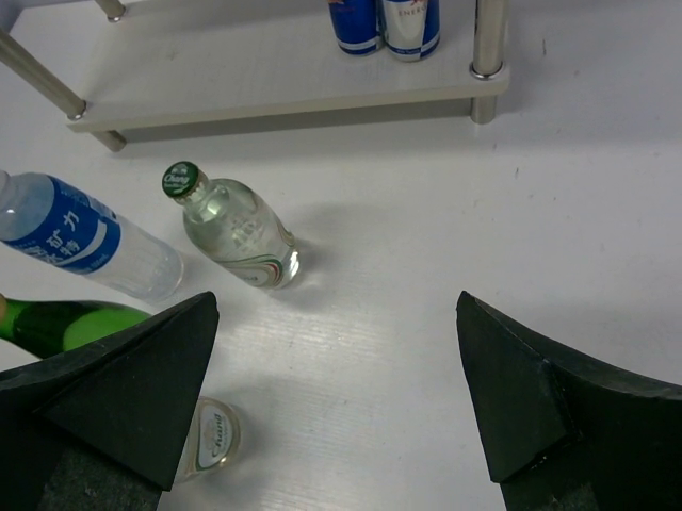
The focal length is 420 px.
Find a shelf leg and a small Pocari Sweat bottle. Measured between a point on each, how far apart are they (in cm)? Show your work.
Shelf leg: pixel (491, 68), depth ≈ 36.8 cm
Small Pocari Sweat bottle: pixel (53, 223), depth ≈ 30.8 cm
Offset in the image plane ≈ 37.3 cm
Depth offset = 36.8 - 30.8 = 6.0 cm
Distance = √(offset in the image plane² + depth offset²) = √(37.3² + 6.0²) = 37.8 cm
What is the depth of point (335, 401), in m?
0.363
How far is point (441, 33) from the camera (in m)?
0.404
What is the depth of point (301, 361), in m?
0.384
